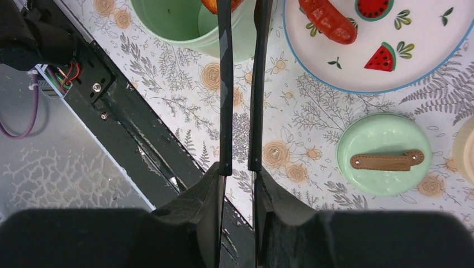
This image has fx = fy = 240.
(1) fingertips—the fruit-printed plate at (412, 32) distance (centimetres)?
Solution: 28.0
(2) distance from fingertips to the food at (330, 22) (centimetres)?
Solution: 22.3
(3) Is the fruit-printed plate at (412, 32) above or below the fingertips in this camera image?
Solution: above
